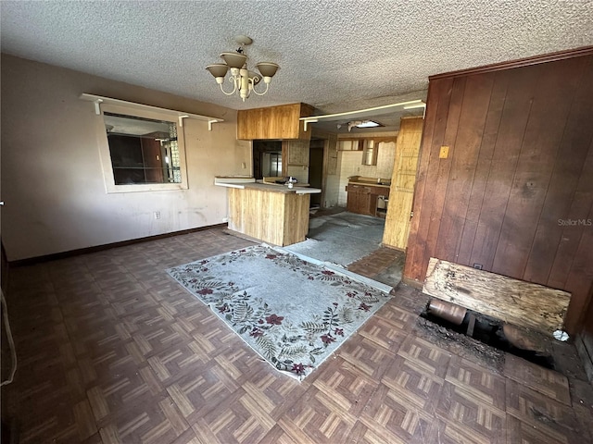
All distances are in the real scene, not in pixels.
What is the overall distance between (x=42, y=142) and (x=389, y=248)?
15.8ft

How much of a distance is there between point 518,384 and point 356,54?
271 centimetres

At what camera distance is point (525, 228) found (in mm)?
2078

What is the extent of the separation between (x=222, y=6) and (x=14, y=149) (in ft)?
9.60

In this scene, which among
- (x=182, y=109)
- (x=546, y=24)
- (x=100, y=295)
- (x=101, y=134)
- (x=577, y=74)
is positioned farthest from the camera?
(x=182, y=109)

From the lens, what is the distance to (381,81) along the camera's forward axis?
2697mm

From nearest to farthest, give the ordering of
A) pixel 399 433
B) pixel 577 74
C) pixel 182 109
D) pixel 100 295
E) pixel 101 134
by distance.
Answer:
pixel 399 433 → pixel 577 74 → pixel 100 295 → pixel 101 134 → pixel 182 109

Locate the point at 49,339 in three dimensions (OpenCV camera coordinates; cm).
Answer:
(-181, 86, 176)

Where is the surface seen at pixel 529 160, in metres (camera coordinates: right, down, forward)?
(1.95, -0.52, 2.00)

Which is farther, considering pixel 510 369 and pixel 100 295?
pixel 100 295

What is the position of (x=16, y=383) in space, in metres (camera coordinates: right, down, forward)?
(-1.64, 0.95, 1.40)

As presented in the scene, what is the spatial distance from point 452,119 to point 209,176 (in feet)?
12.4

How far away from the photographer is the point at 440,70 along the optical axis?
229cm

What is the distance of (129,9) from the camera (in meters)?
1.60

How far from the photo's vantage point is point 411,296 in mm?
2543

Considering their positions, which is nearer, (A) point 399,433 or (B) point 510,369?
(A) point 399,433

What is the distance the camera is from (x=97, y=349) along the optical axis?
1684 mm

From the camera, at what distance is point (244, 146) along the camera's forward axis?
486cm

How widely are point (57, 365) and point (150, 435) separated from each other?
0.90 metres

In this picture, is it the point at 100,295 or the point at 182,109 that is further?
the point at 182,109

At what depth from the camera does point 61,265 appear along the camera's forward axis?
2.90m

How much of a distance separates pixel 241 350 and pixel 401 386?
3.57 feet

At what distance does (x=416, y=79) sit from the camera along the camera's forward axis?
256 cm
